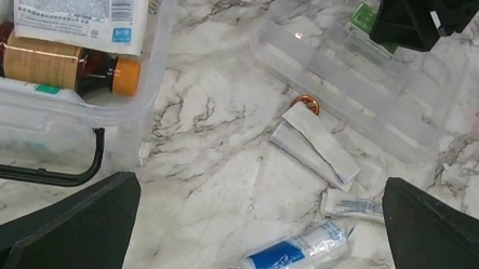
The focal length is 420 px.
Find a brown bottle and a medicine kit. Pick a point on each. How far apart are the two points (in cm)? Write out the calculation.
Brown bottle: pixel (31, 59), depth ≈ 29.7 cm
Medicine kit: pixel (56, 150), depth ≈ 32.1 cm
Difference across the image ≈ 6.5 cm
Depth difference = 32.1 - 29.7 = 2.4 cm
Straight-line distance = √(difference across the image² + depth difference²) = √(6.5² + 2.4²) = 6.9 cm
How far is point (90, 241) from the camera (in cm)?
11.1
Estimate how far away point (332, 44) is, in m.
0.438
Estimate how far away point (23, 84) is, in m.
0.295
